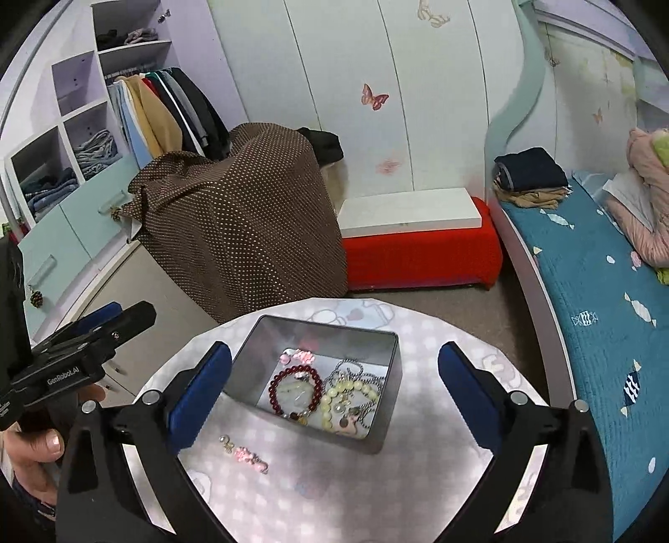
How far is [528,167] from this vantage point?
761 millimetres

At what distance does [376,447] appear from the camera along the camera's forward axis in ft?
0.574

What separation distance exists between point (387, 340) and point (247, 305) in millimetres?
579

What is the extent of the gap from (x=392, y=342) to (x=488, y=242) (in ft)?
3.053

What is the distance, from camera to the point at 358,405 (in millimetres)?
225

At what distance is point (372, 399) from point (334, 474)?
0.083 meters

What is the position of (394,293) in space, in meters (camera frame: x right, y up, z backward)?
(0.300, -0.102, -1.248)

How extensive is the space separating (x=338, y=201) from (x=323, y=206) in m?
0.360

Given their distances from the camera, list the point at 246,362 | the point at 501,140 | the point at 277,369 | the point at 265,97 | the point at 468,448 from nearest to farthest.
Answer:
the point at 468,448, the point at 246,362, the point at 277,369, the point at 501,140, the point at 265,97

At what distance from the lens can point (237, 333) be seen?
342 mm

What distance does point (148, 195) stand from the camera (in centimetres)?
66.0

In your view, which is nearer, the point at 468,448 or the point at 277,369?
the point at 468,448

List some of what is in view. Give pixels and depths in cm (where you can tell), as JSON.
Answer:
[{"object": "round white table", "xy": [317, 498]}, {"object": "brown dotted cloth", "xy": [246, 226], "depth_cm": 59.1}, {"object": "pink hair clip", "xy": [246, 455], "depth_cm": 20.1}, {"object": "grey metal tin", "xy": [382, 437], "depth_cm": 18.4}, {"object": "teal sheet", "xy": [586, 301]}, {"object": "dark red bead bracelet", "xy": [274, 386]}]

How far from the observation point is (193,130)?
2.920 ft

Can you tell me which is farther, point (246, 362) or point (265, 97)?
point (265, 97)

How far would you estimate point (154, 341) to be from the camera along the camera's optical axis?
28.88 inches

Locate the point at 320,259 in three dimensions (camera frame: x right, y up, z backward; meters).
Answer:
(-0.048, 0.045, -0.919)

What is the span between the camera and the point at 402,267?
1.096m
